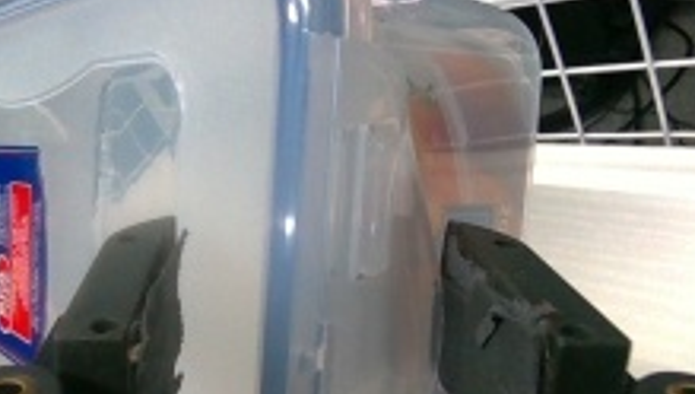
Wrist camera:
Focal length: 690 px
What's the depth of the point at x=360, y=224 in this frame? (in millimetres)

around 95 mm

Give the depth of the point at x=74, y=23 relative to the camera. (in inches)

around 6.4 in

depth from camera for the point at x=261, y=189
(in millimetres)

around 94 mm

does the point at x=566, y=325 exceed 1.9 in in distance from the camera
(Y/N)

Y

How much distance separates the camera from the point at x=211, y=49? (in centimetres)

around 10.5 cm

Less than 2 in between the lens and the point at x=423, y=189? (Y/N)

N

